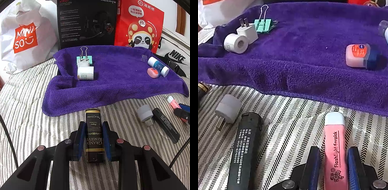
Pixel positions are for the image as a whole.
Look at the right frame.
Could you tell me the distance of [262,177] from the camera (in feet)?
0.389

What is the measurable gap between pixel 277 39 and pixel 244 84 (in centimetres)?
10.5

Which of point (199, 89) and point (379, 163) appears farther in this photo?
point (199, 89)

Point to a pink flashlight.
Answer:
(336,164)

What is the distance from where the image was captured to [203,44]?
0.244 m

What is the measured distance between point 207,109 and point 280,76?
0.104m

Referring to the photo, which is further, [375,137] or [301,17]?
[301,17]

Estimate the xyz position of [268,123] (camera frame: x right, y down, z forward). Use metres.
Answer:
(-0.023, 0.026, 0.153)

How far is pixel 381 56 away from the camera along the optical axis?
187 millimetres

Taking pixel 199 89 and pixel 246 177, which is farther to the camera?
pixel 199 89

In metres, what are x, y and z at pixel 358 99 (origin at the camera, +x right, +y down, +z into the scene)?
(0.054, 0.003, 0.133)

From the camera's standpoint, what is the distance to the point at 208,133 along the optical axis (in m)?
0.161

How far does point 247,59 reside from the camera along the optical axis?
0.169m

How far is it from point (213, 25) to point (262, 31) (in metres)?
0.236

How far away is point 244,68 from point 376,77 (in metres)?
0.125

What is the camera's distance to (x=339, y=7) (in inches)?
10.55

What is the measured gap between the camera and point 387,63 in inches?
6.93

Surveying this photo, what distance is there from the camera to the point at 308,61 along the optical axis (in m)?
0.203
